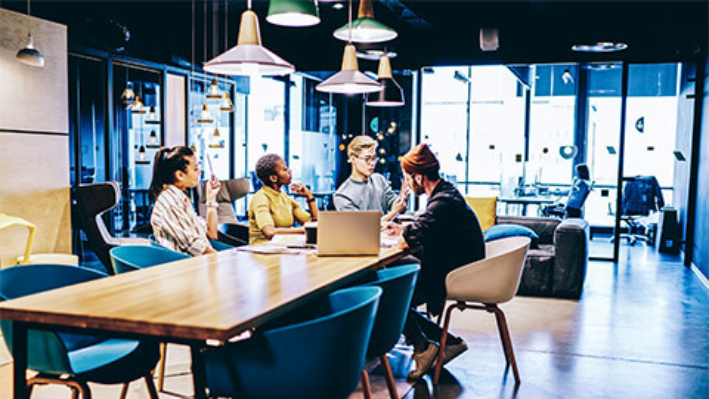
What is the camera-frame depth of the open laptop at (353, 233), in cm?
323.8
